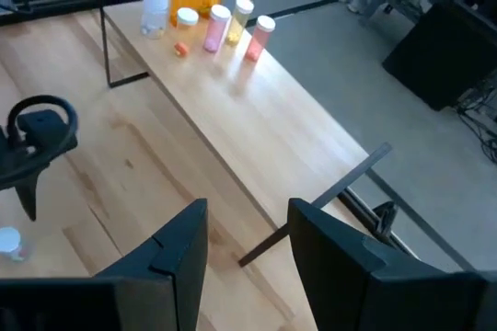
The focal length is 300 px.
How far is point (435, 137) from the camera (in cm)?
216.5
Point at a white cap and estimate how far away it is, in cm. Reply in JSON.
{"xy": [188, 17], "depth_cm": 37.1}
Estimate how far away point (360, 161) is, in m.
0.41
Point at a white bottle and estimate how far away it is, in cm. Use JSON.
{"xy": [156, 14], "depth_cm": 39.6}
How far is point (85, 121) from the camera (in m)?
0.49
